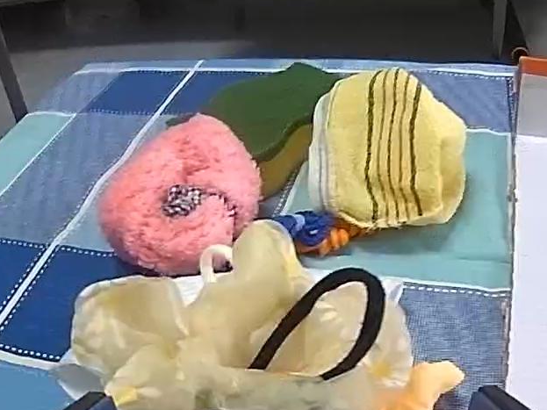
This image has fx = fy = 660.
1. To push the pink fluffy puff aside, should the gripper travel along the left or right part of the frame?
Left.
2. Someone sees this photo directly on a screen. Which half, right or left, should they look at to find the pink fluffy puff?
Left.
